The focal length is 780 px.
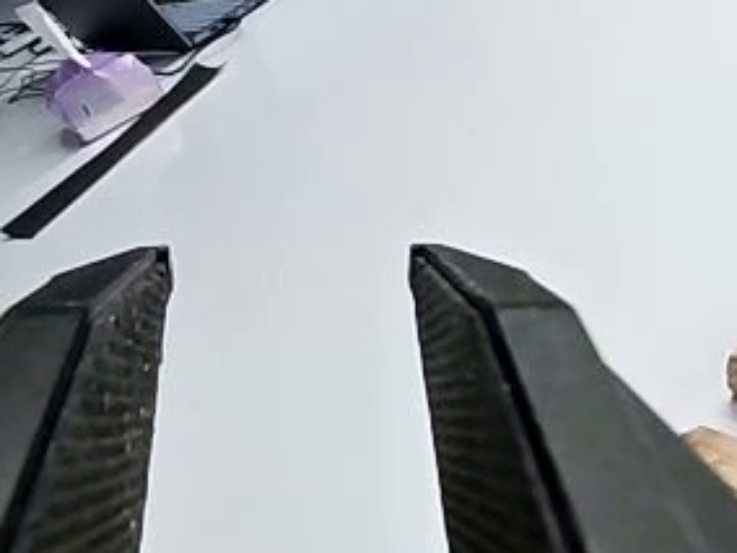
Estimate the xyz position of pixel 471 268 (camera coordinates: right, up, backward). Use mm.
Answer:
(11, 1, -90)

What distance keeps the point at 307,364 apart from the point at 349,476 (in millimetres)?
70

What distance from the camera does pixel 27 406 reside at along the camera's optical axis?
6.4 cm

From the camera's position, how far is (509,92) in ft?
1.597

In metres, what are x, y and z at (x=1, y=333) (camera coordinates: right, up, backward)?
(-0.035, -0.006, -0.072)

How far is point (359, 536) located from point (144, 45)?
0.727 metres

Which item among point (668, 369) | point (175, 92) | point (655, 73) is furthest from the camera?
point (175, 92)

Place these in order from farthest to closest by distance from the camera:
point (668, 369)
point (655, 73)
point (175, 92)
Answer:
point (175, 92), point (655, 73), point (668, 369)

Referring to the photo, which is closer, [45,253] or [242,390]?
[242,390]

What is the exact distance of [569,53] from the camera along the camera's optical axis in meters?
0.500

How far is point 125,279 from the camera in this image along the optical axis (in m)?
0.085

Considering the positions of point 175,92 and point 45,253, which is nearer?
point 45,253

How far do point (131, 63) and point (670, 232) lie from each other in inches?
21.50

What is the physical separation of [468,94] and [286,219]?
144 millimetres

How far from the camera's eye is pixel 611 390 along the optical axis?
70mm

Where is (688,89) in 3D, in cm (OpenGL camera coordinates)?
(16.2, 9.6, -42.1)

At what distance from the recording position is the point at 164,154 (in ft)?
2.040

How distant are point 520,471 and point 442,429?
0.028 metres

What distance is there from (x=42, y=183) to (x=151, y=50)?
258 millimetres

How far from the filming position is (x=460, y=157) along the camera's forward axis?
0.449 meters

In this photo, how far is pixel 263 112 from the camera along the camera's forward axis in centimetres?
61.4

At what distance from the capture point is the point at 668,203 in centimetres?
35.8
